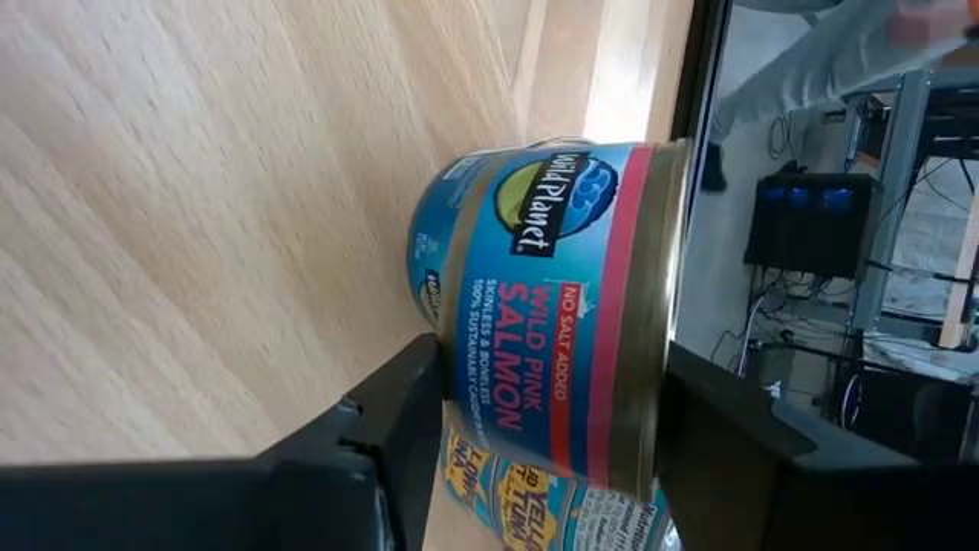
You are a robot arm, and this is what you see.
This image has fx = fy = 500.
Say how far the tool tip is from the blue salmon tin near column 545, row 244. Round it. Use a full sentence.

From the fingertips, the distance to the blue salmon tin near column 545, row 244 comes to 3 cm.

